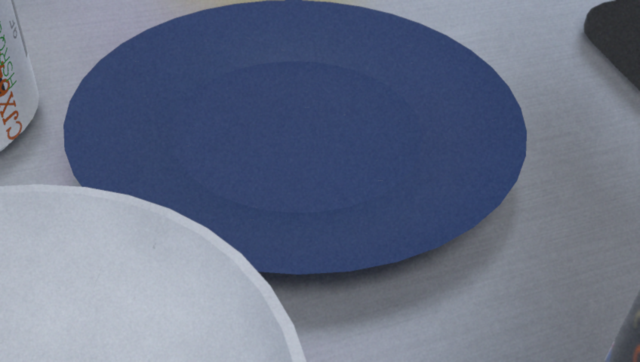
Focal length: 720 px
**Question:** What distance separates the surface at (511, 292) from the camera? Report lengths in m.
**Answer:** 0.235m

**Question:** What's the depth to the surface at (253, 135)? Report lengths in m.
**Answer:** 0.288m

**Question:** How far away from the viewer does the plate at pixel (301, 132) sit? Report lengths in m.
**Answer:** 0.290m

